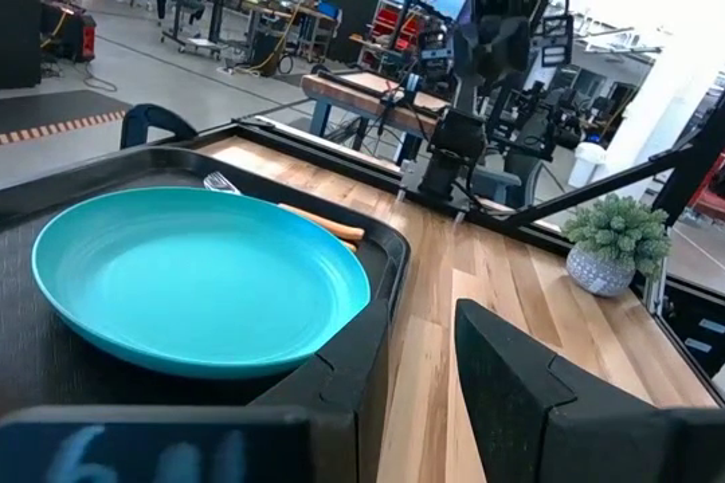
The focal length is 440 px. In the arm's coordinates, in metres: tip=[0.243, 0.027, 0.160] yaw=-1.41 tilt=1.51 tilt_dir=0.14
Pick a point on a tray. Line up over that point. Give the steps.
Tray: at (32, 366)
Going straight down, the gripper lands: below the image
Offset right in the image ≈ -0.181 m
Offset up in the image ≈ 0.114 m
Image right, in the arm's axes = (cos(yaw), sin(yaw)) = (cos(-1.41), sin(-1.41)) = (0.160, -0.987)
Image up, in the arm's axes = (-sin(yaw), cos(yaw)) = (0.987, 0.160)
Move = offset right * image right + offset up * image up = -0.181 * (0.160, -0.987) + 0.114 * (0.987, 0.160) = (0.084, 0.197) m
Goal = tip + move = (0.243, 0.027) + (0.084, 0.197) = (0.327, 0.224) m
Length of the move = sqrt(0.084^2 + 0.197^2) = 0.214 m
Lined up already (within 0.02 m)? 0.214 >= 0.02, so no
